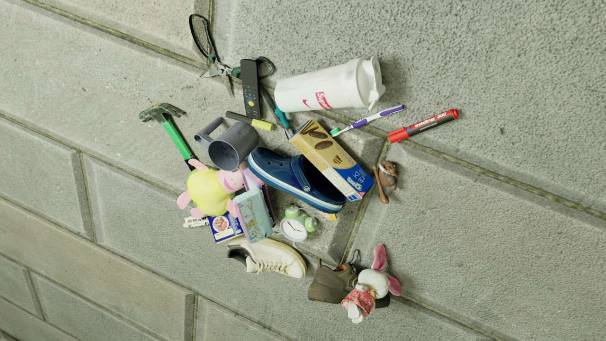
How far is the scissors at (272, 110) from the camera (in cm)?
97.8
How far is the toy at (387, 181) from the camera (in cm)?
95.9
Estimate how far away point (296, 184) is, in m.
0.963
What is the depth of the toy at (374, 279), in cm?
106.2
